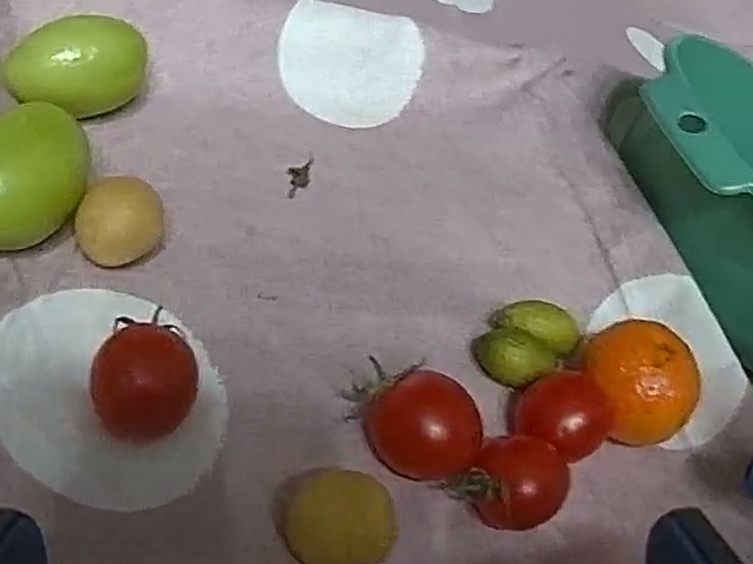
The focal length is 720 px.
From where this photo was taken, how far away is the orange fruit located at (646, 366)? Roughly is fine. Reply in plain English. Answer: The range from the camera to the orange fruit located at (646, 366) is 9 inches.
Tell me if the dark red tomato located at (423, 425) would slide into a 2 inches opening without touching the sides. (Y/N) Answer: Y.
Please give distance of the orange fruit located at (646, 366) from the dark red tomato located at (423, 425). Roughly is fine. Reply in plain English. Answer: The actual distance between the orange fruit located at (646, 366) and the dark red tomato located at (423, 425) is close to 3 inches.
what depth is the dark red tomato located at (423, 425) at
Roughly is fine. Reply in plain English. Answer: The dark red tomato located at (423, 425) has a depth from the camera of 7 inches.
